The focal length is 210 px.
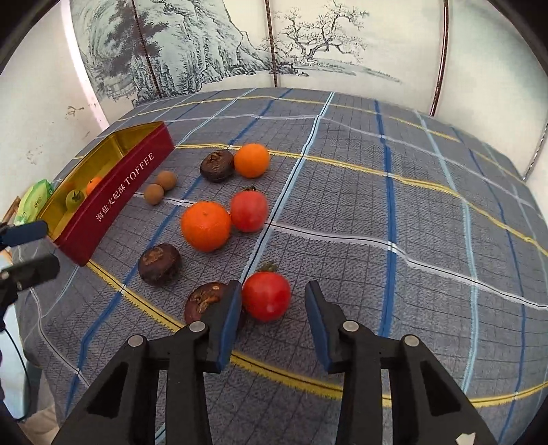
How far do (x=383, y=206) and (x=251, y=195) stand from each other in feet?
0.413

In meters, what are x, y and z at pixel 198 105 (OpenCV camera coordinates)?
(-0.182, -0.310, 0.425)

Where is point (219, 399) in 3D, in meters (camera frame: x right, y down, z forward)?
(-0.034, 0.108, 0.101)

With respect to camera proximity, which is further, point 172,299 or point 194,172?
point 194,172

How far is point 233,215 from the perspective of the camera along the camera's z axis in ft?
0.542

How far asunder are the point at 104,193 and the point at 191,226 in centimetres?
14.9

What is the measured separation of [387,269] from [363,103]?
1.282 feet

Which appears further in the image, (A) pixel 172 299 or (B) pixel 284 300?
(A) pixel 172 299

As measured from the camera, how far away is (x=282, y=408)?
0.095 m

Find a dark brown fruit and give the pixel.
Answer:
(206, 301)

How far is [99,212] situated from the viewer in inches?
7.30

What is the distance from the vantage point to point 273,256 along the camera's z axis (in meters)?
0.163

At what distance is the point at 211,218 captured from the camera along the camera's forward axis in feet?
0.500

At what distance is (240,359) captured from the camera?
4.66 inches

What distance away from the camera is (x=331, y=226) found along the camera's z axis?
0.176m

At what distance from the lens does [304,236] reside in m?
0.172

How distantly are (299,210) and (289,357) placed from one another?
0.124m

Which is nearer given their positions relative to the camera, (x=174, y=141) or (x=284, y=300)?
(x=284, y=300)
